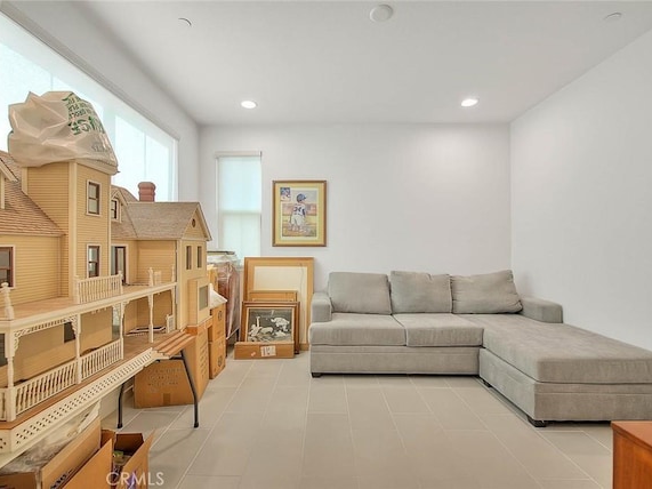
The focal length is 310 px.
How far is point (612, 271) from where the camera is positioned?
2575 millimetres

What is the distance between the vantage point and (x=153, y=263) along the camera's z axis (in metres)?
1.93

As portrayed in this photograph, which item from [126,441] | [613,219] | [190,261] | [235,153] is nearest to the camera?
[126,441]

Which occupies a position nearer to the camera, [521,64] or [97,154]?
[97,154]

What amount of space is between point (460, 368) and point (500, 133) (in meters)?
2.96

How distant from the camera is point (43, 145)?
1176mm

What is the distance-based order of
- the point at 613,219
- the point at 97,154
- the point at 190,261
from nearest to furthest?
the point at 97,154
the point at 190,261
the point at 613,219

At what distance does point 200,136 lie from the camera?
3.96 metres

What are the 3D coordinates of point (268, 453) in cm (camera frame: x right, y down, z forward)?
(-34, 123, 183)

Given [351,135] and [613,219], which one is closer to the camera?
[613,219]

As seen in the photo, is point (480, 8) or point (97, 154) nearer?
point (97, 154)

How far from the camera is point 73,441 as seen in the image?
1.14 metres

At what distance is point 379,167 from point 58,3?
3.15 metres

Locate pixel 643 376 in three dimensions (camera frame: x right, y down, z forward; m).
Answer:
(2.13, 0.89, 2.10)

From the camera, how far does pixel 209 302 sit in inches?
102

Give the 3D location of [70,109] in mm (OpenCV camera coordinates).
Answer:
(-1026, -543, 1235)

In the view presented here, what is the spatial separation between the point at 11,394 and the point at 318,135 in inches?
144

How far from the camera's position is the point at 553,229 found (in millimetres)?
3251

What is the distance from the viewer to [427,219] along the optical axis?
3.97 metres

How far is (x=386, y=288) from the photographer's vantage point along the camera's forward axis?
3.67 meters

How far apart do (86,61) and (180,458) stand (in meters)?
2.58

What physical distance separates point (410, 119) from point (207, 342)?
3.35m

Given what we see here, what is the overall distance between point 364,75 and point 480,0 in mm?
1041
